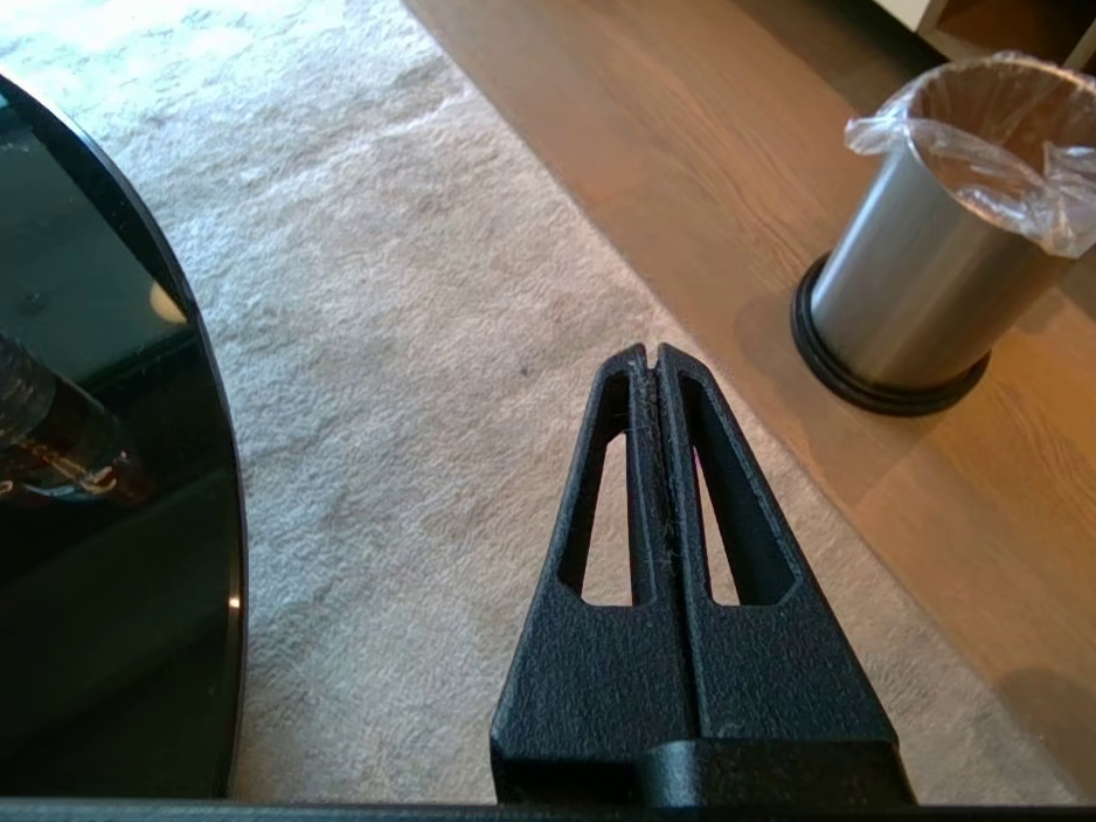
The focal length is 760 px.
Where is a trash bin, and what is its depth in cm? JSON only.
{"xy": [962, 136], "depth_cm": 57.0}
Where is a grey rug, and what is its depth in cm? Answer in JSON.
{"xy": [422, 299], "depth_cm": 89.4}
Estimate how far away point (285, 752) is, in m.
0.682
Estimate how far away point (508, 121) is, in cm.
103.1
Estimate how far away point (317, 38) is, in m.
1.082
